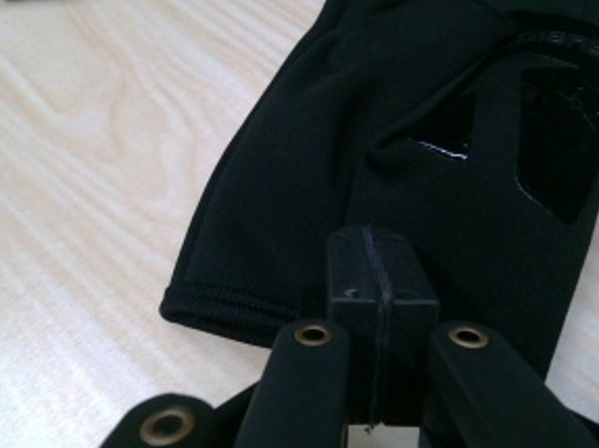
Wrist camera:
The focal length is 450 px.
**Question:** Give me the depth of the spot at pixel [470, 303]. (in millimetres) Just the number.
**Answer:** 92

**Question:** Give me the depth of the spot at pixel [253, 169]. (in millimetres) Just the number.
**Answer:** 110

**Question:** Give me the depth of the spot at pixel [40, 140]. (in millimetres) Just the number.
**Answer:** 156

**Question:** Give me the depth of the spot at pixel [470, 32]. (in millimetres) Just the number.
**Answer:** 128

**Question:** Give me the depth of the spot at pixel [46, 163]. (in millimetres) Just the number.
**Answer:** 151

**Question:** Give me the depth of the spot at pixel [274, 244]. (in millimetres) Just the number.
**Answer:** 101

